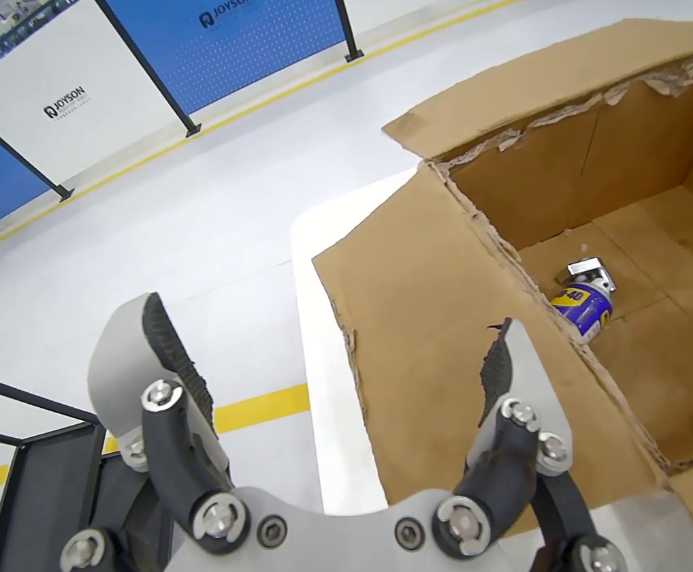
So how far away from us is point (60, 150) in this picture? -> It's 2.50 m away.
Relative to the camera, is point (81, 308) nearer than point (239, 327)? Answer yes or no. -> No
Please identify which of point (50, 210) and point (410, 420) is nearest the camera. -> It looks like point (410, 420) is nearer.
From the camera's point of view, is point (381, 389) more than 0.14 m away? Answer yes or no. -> Yes
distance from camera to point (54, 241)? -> Looks like 2.29 m.
